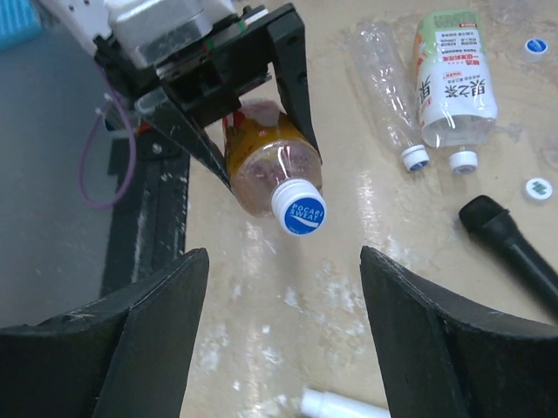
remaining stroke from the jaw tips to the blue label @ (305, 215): 4.6 cm
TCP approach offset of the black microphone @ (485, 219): 15.3 cm
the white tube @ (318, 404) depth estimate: 34.6 cm
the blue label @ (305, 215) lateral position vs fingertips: right: 1.3 cm
